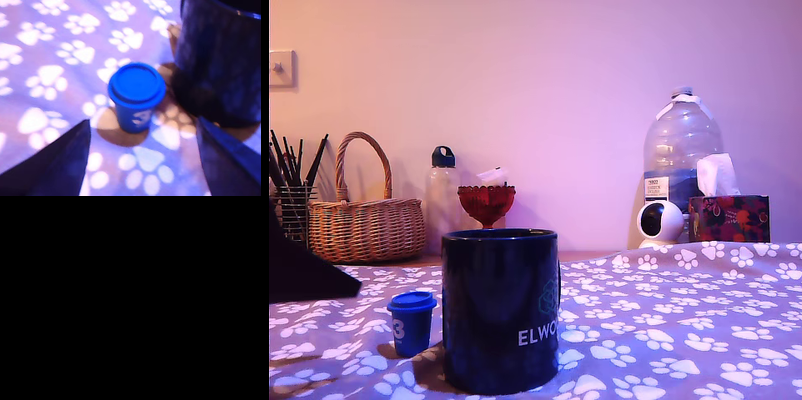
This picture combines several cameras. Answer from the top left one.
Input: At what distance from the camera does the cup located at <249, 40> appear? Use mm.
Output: That's 157 millimeters.
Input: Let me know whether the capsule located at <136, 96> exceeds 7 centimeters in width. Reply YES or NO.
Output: NO.
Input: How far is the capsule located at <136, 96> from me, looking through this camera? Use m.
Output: That's 0.173 meters.
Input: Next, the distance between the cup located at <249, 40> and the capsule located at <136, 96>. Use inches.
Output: Roughly 2.7 inches in a straight line.
